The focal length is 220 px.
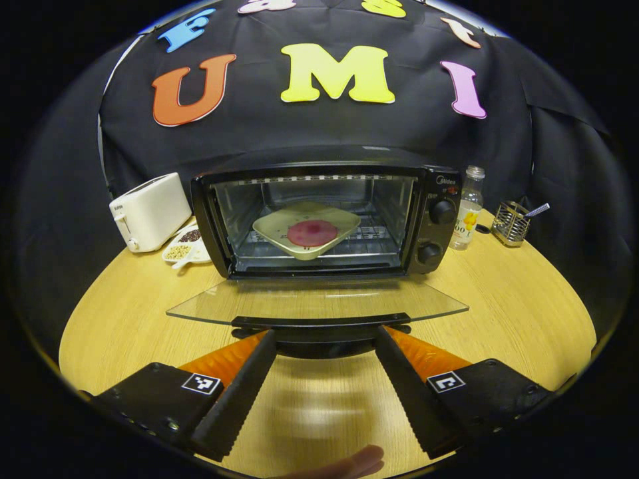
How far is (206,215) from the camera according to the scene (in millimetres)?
223

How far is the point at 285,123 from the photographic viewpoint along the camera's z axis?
489mm

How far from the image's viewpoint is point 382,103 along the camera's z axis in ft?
1.522

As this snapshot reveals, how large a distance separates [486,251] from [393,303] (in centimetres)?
26.8

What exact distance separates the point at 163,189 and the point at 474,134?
919mm

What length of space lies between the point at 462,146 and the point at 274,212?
62.6 cm

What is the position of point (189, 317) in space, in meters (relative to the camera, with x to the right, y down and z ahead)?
(-0.187, 0.124, 0.243)

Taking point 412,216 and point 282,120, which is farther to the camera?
point 282,120

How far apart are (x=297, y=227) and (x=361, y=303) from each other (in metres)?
0.157

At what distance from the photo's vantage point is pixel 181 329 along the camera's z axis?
0.726 feet

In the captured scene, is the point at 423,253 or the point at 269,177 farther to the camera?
the point at 423,253

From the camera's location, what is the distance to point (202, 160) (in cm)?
51.4

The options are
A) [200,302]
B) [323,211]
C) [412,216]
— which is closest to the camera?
[412,216]

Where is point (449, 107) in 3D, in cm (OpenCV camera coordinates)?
(39.9, -47.3, 44.4)

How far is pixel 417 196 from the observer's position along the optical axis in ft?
0.705

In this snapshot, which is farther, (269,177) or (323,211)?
(323,211)

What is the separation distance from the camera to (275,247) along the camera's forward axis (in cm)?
30.7

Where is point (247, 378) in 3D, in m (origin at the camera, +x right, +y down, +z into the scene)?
(-0.038, 0.080, 0.082)

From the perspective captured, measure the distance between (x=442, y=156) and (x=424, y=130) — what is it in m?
0.109

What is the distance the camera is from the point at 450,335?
0.196m

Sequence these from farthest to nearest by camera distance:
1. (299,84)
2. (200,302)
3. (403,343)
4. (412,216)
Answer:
(299,84), (200,302), (412,216), (403,343)

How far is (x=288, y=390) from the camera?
0.160 m

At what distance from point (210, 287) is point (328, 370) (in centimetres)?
22.8
